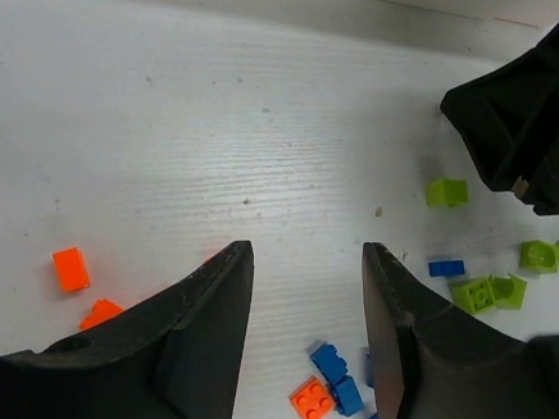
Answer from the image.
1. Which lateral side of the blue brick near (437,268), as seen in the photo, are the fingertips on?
left
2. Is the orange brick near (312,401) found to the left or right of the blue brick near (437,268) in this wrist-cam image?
left
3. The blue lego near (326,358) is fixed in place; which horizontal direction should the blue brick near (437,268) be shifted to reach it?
left
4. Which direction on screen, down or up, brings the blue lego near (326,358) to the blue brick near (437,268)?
up
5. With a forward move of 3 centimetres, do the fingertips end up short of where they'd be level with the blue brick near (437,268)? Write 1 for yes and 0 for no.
1
